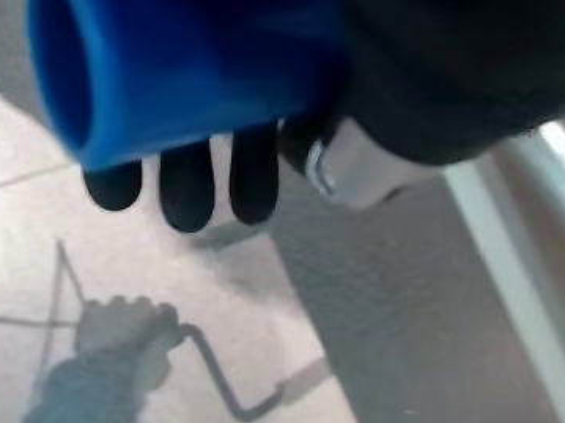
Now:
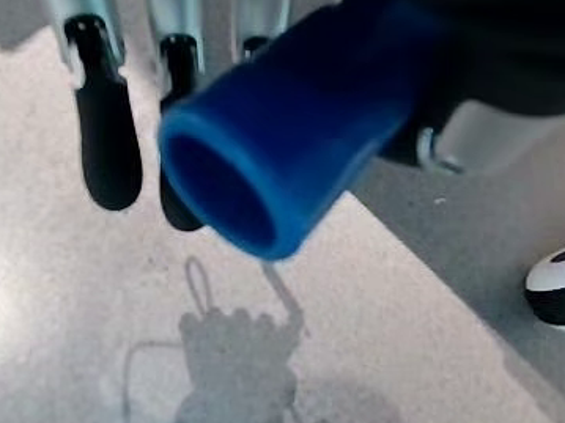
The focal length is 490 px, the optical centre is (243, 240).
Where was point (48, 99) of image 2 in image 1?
[113, 217]
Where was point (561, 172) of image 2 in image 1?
[520, 416]
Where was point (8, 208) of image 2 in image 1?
[45, 312]
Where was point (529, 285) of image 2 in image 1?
out of view
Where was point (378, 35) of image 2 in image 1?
on the gripper
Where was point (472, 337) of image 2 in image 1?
out of view
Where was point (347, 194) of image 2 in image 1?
[335, 383]
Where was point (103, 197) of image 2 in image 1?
on the gripper
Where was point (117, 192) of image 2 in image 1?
on the gripper
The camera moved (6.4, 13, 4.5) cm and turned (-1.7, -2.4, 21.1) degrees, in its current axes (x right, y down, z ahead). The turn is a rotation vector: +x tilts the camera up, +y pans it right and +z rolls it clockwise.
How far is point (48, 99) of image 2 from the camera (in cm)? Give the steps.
Match in image 1: (113, 217)
Lens distortion: small
Without the rotation = (113, 217) rotated by (1.7, 2.4, -21.1) degrees = (132, 247)
Shift in y = 247 - 99 = 148 px
Pixels from centre = 247 - 240 = 7 px
Depth = (focal length · move down - pixels from centre · move ahead) / shift = (490 · 13 - 7 · 4.5) / 148 = (6370 - 31.5) / 148 = 6338.5 / 148 = 42.8 cm
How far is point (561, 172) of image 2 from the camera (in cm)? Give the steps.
Match in image 1: (520, 416)
Lens distortion: small
Without the rotation = (520, 416) rotated by (1.7, 2.4, -21.1) degrees = (589, 288)
Shift in y = 288 - 172 = 116 px
Pixels from centre = 288 - 240 = 48 px
Depth = (focal length · move down - pixels from centre · move ahead) / shift = (490 · 13 - 48 · 4.5) / 116 = (6370 - 216) / 116 = 6154 / 116 = 53.1 cm
